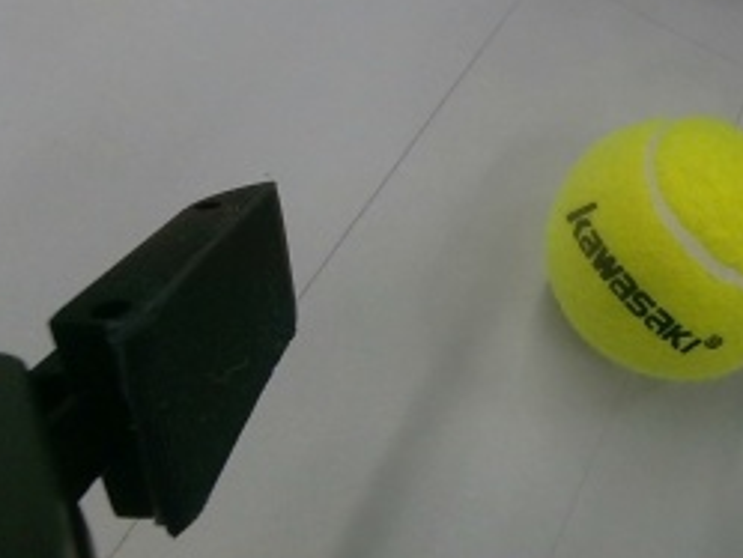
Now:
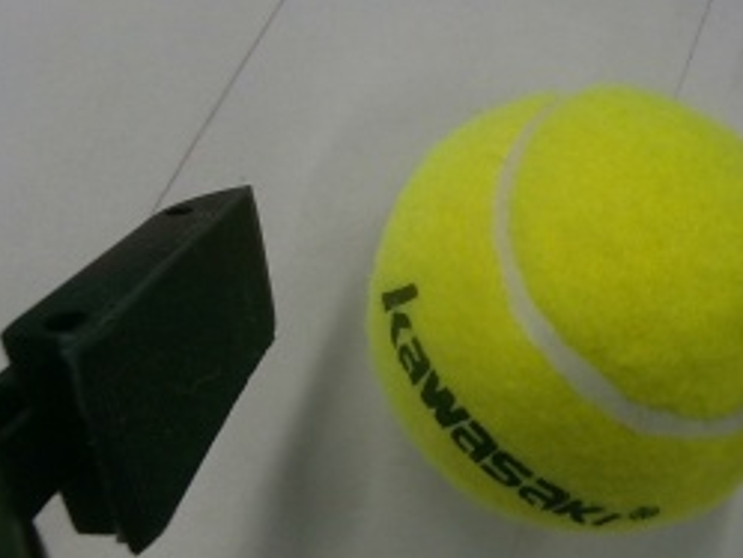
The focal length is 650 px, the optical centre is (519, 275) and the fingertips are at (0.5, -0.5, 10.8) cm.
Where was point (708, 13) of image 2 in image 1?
out of view
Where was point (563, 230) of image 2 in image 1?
[684, 172]
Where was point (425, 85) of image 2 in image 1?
[559, 129]
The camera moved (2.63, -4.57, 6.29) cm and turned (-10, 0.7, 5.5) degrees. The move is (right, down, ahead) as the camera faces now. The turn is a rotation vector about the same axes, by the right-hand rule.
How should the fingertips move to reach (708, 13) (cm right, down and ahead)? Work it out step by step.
Match in image 1: out of view, so can't triangulate
Estimated depth ~ 16.7 cm
Right of the camera = (x - centre x) * depth / focal length = (708 - 519) * 16.7 / 650 = 4.9 cm
Down from the camera = (y - centre y) * depth / focal length = (13 - 275) * 16.7 / 650 = -6.7 cm
Offset = (right, down, depth) - fingertips = (4.9, -6.7, 16.7) - (0.5, -0.5, 10.8) = (4.4, -6.2, 5.9) cm
Would the fingertips close on that exact spot? no
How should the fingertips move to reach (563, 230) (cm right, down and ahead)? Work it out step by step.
Match in image 1: (684, 172)
Lens distortion: small
Without the rotation = (684, 172) rotated by (10, -0.7, -5.5) degrees = (666, 36)
Disparity in y = 36 - 230 = -194 px
Pixels from centre = 36 - 275 = -239 px
Depth = (focal length * move down - pixels from centre * move ahead) / disparity = (650 * (-4.57) - (-239) * 6.29) / (-194) = (-2970.5 - (-1503.31)) / (-194) = -1467.19 / (-194) = 7.6 cm
Right of the camera = (x - centre x) * depth / focal length = (563 - 519) * 7.6 / 650 = 0.5 cm
Down from the camera = (y - centre y) * depth / focal length = (230 - 275) * 7.6 / 650 = -0.5 cm
Offset = (right, down, depth) - fingertips = (0.5, -0.5, 7.6) - (0.5, -0.5, 10.8) = (0.0, 0.0, -3.2) cm
Would the fingertips close on that exact spot? maybe
